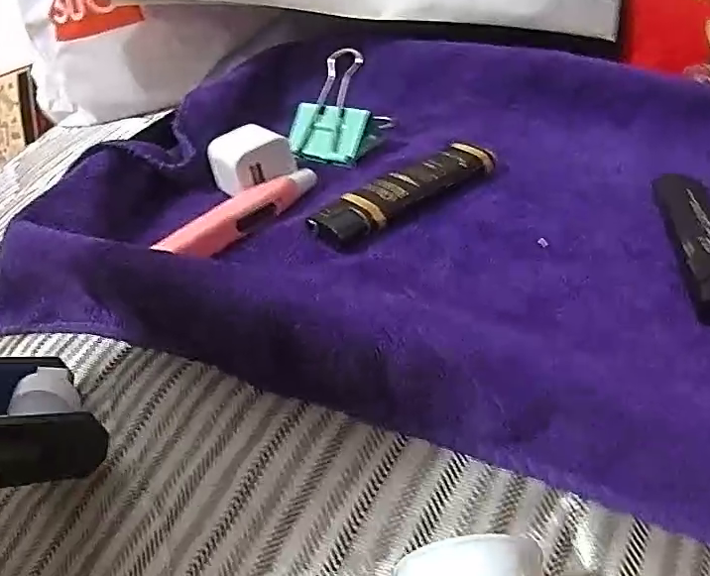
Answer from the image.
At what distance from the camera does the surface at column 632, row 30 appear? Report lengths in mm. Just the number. 261
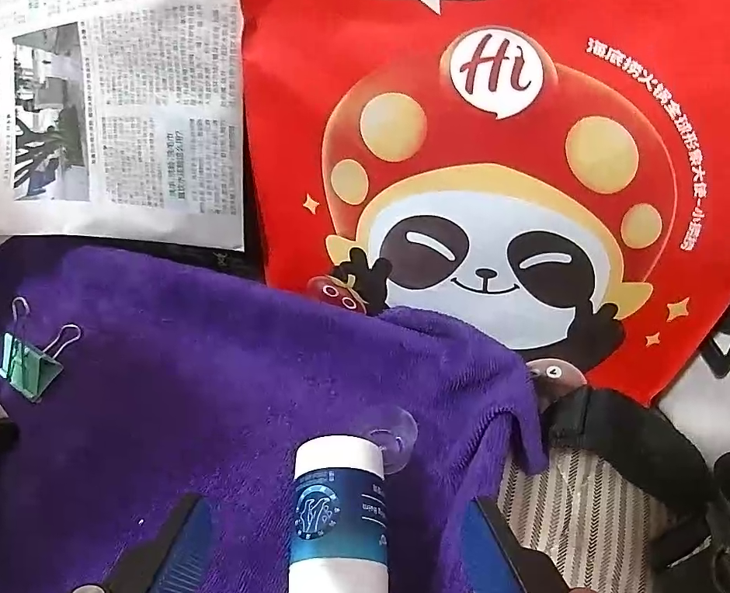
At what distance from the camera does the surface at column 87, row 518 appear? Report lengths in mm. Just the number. 169
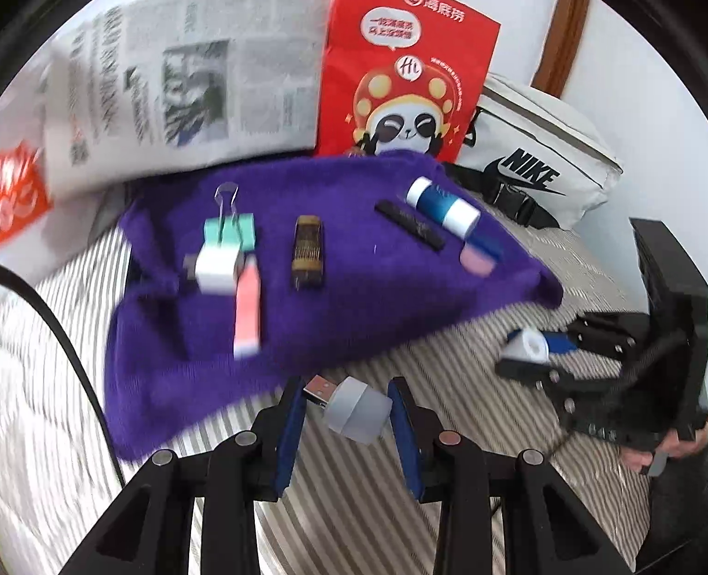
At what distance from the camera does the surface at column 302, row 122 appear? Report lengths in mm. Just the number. 253
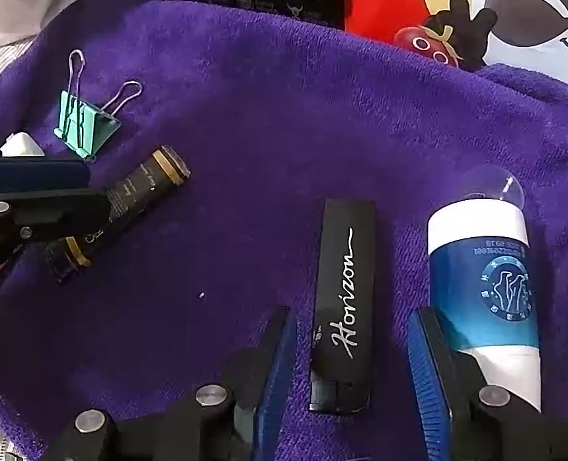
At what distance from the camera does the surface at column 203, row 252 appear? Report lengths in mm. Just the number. 161
